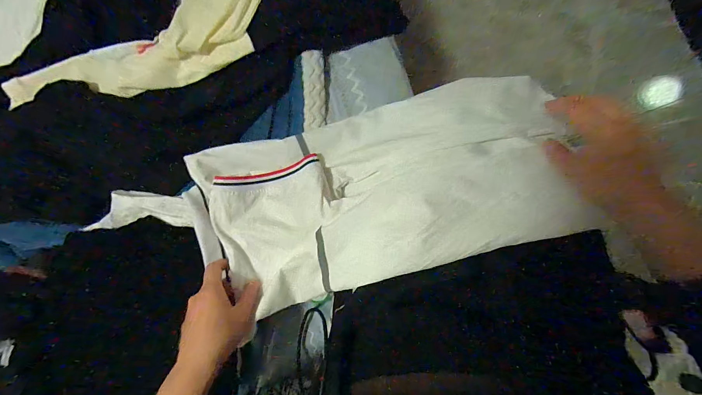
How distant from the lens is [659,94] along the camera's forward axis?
302mm

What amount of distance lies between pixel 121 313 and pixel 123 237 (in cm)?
11.1

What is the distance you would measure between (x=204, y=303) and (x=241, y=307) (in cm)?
4.6

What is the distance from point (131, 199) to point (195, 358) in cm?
24.6

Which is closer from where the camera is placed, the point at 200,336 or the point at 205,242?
the point at 200,336

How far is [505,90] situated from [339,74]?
0.243 metres

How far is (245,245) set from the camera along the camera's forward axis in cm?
42.1

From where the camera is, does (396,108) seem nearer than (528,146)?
No

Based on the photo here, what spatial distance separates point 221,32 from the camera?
428 mm

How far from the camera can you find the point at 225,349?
352 millimetres

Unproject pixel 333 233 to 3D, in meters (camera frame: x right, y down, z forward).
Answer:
(-0.023, 0.047, 0.395)

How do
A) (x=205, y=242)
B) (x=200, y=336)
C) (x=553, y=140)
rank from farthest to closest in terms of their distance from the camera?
1. (x=205, y=242)
2. (x=553, y=140)
3. (x=200, y=336)

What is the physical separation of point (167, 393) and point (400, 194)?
0.332 meters

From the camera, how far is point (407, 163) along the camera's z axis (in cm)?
40.4

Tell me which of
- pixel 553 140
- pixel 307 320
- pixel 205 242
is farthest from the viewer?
pixel 307 320

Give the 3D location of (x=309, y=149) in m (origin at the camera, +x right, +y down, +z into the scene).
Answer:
(-0.060, -0.070, 0.437)

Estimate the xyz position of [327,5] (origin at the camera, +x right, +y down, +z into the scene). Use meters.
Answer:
(-0.034, -0.280, 0.442)

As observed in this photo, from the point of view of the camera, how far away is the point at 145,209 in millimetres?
438

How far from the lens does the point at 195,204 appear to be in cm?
42.3

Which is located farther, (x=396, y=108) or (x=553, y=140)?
(x=396, y=108)

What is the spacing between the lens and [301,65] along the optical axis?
17.62 inches

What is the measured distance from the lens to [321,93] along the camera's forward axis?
461mm

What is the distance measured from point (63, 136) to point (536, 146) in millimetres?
698
